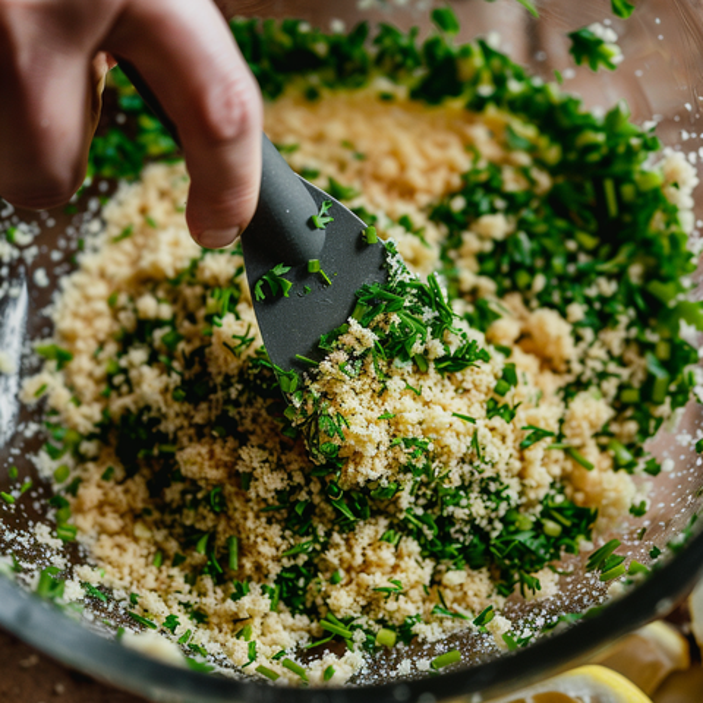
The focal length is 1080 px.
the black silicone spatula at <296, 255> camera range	0.330 m
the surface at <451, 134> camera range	0.416 m
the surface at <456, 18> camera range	0.417 m
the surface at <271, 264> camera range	0.333 m
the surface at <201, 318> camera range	0.364 m
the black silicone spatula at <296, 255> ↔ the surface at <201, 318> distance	0.051 m
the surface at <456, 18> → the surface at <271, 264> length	0.147 m
